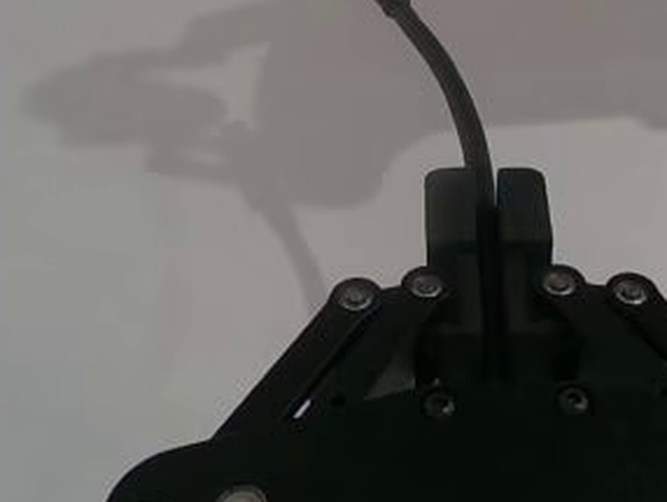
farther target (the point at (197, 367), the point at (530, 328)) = The point at (197, 367)
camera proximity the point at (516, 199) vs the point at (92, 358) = The point at (516, 199)
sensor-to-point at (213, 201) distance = 27.1 cm
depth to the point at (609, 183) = 25.6 cm
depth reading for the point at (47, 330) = 25.4 cm
